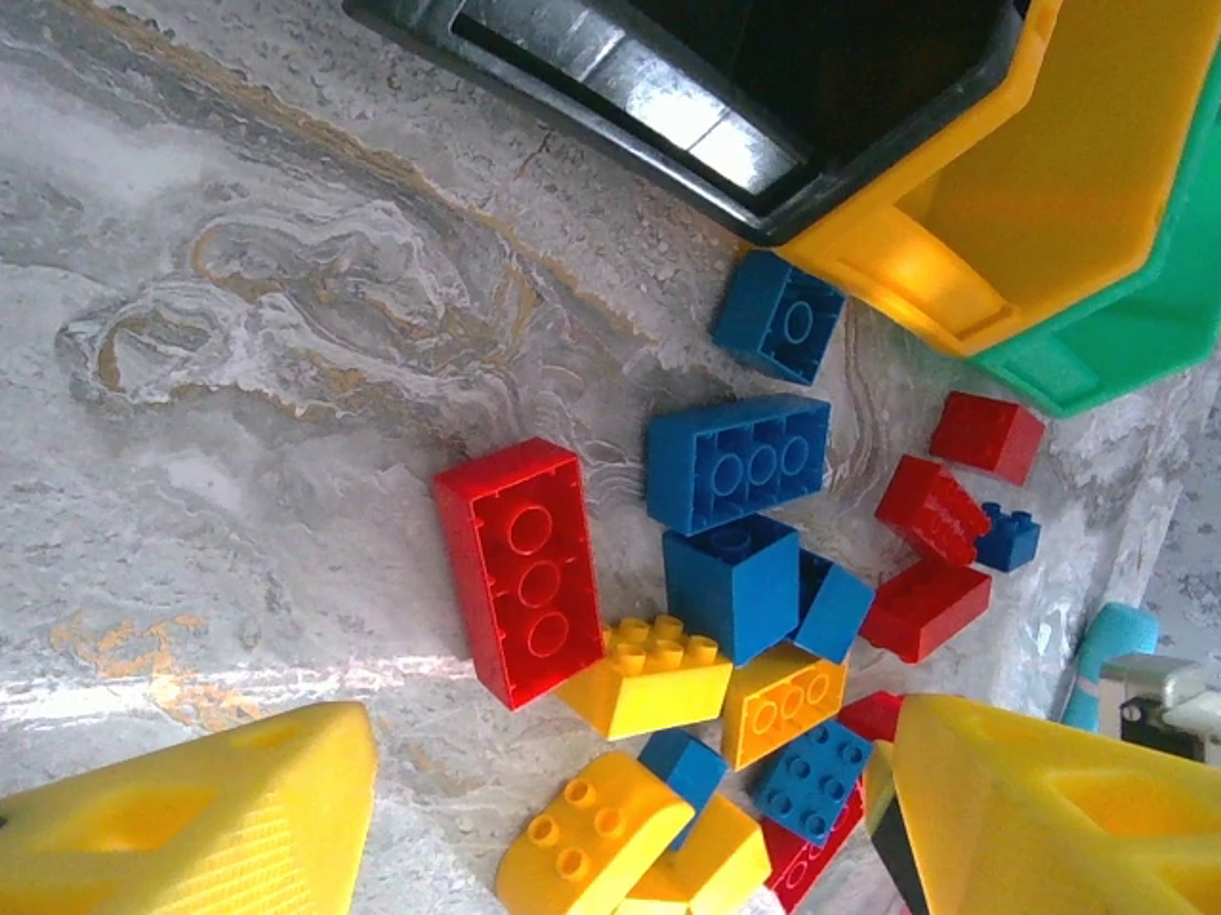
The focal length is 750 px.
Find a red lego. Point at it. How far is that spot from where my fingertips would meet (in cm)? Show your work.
Where the fingertips would meet: pixel (630, 740), depth ~ 9.3 cm
Red lego: pixel (510, 506), depth ~ 18.3 cm
Forward = object depth - fingertip depth = 18.3 - 9.3 = 9.0 cm
Right of the fingertips ~ -2.8 cm
Down from the fingertips ~ -2.3 cm
Straight-line distance = sqrt(forward**2 + right**2 + down**2) = sqrt(9.0**2 + (-2.8)**2 + (-2.3)**2) = 9.7 cm
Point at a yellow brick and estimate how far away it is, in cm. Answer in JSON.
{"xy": [659, 677], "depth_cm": 21.8}
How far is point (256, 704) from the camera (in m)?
0.175
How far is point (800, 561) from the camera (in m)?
0.270
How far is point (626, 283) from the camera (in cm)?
21.3
